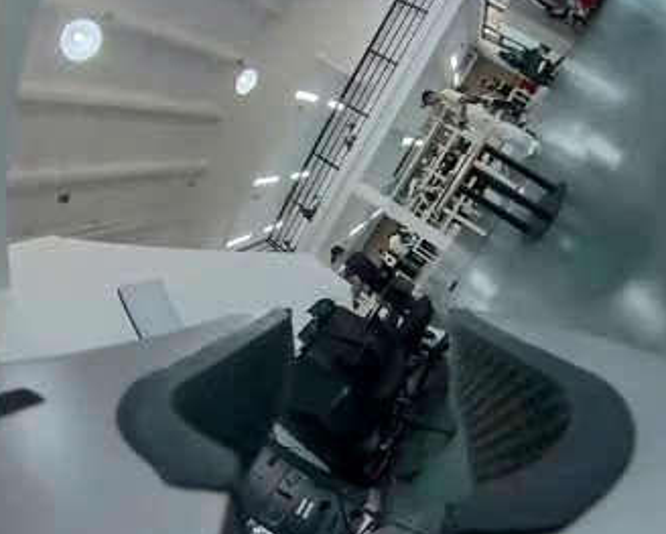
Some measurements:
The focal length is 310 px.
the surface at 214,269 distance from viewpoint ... 4033 millimetres
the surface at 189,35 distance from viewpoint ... 4518 millimetres
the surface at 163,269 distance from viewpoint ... 3565 millimetres
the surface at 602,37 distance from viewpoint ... 2330 millimetres
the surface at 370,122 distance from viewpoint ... 6043 millimetres
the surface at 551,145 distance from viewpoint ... 2979 millimetres
